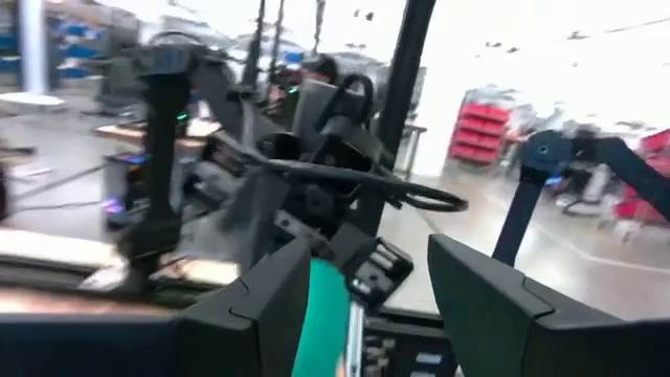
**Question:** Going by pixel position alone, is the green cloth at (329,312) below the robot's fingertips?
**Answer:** yep

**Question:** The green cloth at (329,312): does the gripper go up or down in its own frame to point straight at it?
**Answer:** down

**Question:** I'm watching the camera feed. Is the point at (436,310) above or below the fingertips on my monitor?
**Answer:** below

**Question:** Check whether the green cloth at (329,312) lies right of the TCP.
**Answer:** nope

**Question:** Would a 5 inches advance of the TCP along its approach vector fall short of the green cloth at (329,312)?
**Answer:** nope

